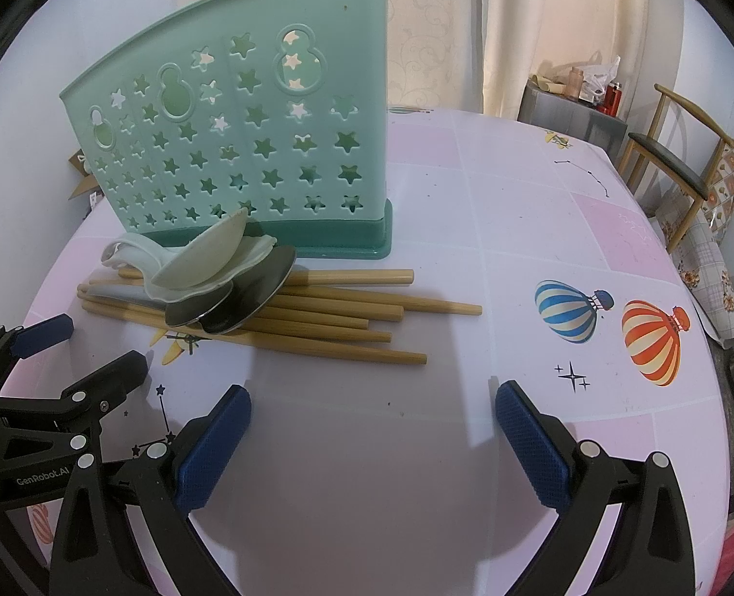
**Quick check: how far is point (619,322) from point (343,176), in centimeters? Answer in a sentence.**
A straight line from point (619,322) to point (343,176) would be 17.7 cm long.

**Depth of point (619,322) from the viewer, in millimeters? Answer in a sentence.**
From the lens, point (619,322) is about 132 mm away.

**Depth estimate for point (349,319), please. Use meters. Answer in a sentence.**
From where the picture was taken, point (349,319) is about 0.133 m away.

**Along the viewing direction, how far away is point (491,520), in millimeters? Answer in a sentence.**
From where the picture was taken, point (491,520) is about 81 mm away.

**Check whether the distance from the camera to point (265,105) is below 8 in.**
Yes

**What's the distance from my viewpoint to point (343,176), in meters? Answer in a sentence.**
Point (343,176) is at a depth of 0.131 m.

